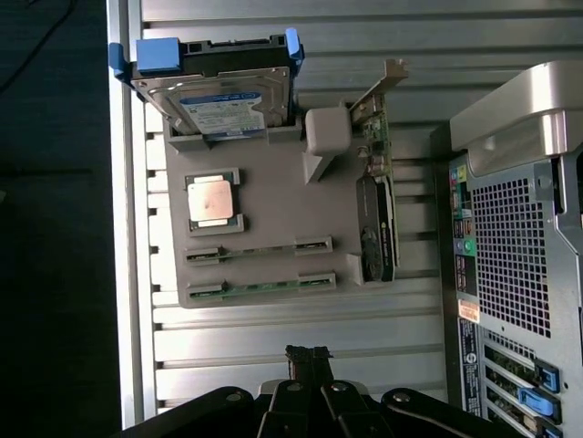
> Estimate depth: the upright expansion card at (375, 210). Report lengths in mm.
301 mm.
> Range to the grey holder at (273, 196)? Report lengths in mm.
368 mm.
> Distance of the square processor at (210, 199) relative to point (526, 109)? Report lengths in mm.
266 mm.
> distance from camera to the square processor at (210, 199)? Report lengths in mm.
353 mm.
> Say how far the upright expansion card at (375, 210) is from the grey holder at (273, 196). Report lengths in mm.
112 mm.
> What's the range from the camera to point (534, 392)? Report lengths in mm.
250 mm.
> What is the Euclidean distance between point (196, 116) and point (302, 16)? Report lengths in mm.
189 mm.
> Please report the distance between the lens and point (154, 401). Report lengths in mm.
365 mm.
